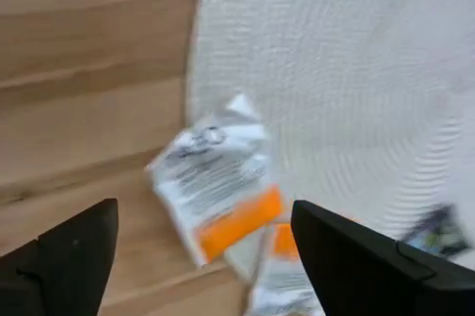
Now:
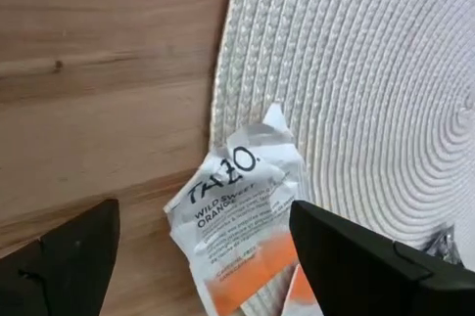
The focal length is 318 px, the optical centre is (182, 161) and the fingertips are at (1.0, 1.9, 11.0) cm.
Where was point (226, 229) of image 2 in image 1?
[204, 189]
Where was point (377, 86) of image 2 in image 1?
[345, 76]
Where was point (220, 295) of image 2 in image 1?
[205, 242]
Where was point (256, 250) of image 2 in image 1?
[233, 209]
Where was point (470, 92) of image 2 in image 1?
[455, 77]
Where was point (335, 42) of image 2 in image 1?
[297, 42]
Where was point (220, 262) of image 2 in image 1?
[203, 215]
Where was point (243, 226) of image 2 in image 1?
[219, 188]
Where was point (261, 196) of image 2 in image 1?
[233, 165]
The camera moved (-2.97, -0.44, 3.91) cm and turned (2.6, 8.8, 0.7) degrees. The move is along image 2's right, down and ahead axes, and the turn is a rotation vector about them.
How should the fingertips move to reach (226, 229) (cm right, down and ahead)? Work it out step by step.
In image 1: (204, 189)
Lens distortion: small
Corrected for the turn = (204, 189) rotated by (-2.6, -8.8, -0.7) degrees = (155, 204)
Disparity in x = 155 − 226 = -71 px
Pixels from centre = 155 − 182 = -27 px
Depth = (focal length × move right − pixels from centre × move ahead) / disparity = (318 × (-2.97) − (-27) × 3.91) / (-71) = (-944.46 − (-105.57)) / (-71) = -838.89 / (-71) = 11.8 cm
Right of the camera = (x − centre x) × depth / focal length = (226 − 182) × 11.8 / 318 = 1.6 cm
Down from the camera = (y − centre y) × depth / focal length = (229 − 161) × 11.8 / 318 = 2.5 cm
Offset = (right, down, depth) − fingertips = (1.6, 2.5, 11.8) − (1.0, 1.9, 11.0) = (0.6, 0.6, 0.8) cm
Between the fingers? maybe
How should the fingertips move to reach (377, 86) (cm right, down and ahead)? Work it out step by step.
In image 1: (345, 76)
Lens distortion: small
Corrected for the turn = (345, 76) rotated by (-2.6, -8.8, -0.7) degrees = (285, 95)
Disparity in x = 285 − 377 = -92 px
Pixels from centre = 285 − 182 = 103 px
Depth = (focal length × move right − pixels from centre × move ahead) / disparity = (318 × (-2.97) − 103 × 3.91) / (-92) = (-944.46 − 402.73) / (-92) = -1347.19 / (-92) = 14.6 cm
Right of the camera = (x − centre x) × depth / focal length = (377 − 182) × 14.6 / 318 = 9.0 cm
Down from the camera = (y − centre y) × depth / focal length = (86 − 161) × 14.6 / 318 = -3.4 cm
Offset = (right, down, depth) − fingertips = (9.0, -3.4, 14.6) − (1.0, 1.9, 11.0) = (8.0, -5.3, 3.6) cm
Between the fingers? no
